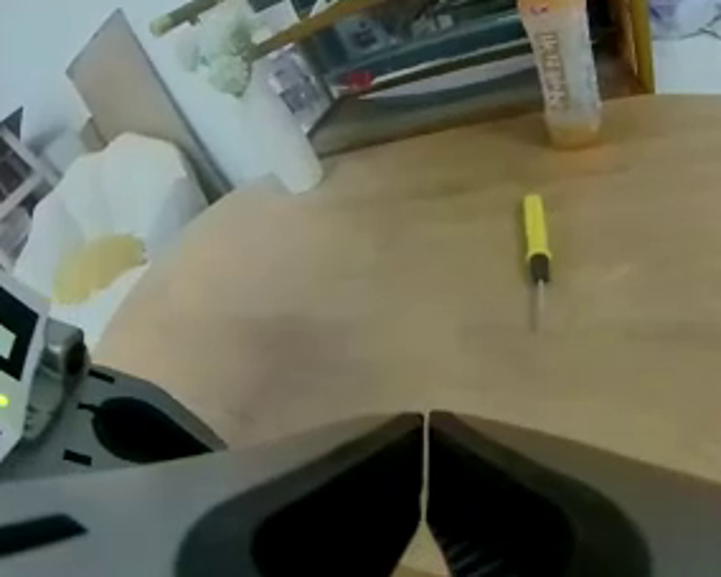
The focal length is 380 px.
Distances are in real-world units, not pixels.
The spot at (638, 57) is how far from the spot at (623, 324)?
Answer: About 15.0 inches.
Tell me the distance from the viewpoint to the spot at (623, 324).
Answer: About 9.0 inches.
Please determine how far apart the spot at (95, 82) and the spot at (232, 8) are.
Answer: About 54.0 inches.
Between the spot at (95, 82) and the spot at (679, 16), what's closest to the camera?
Answer: The spot at (679, 16).
Find the depth of the spot at (232, 8).
Answer: About 16.3 inches.
What's the z-distance of the spot at (638, 57) from the camera?
Answer: About 13.9 inches.
Which one is closer to the lens, the spot at (366, 392) or the spot at (470, 1), in this image?
Answer: The spot at (366, 392).
Kindly provide the distance between the spot at (679, 16) and the spot at (470, 1).
Answer: About 38.6 inches.
